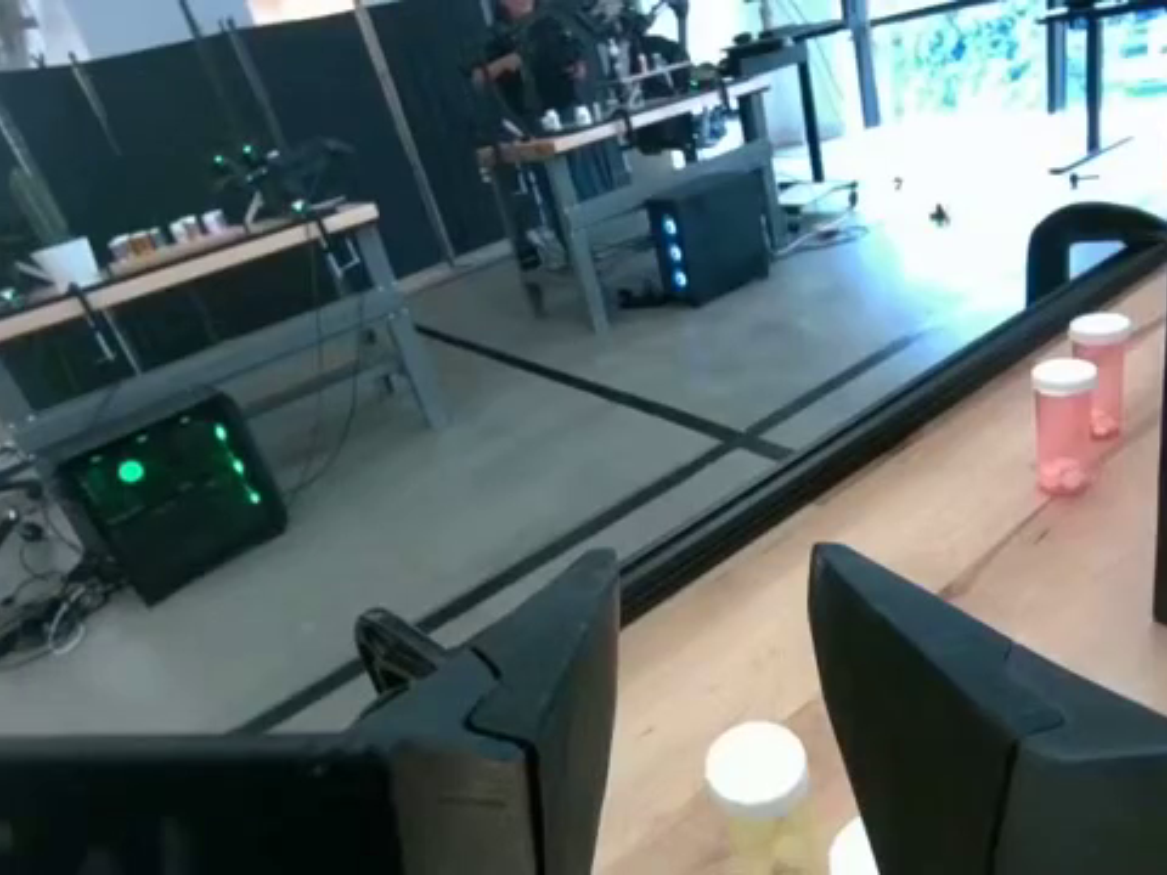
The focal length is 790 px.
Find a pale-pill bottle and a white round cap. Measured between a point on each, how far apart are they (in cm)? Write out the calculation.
Pale-pill bottle: pixel (759, 774), depth ≈ 20.0 cm
White round cap: pixel (1100, 329), depth ≈ 38.2 cm
Gap across the image ≈ 24.0 cm
Depth gap = 38.2 - 20.0 = 18.2 cm
Straight-line distance = √(gap across the image² + depth gap²) = √(24.0² + 18.2²) = 30.1 cm
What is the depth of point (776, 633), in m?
0.335
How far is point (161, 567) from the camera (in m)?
2.062
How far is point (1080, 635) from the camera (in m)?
0.294
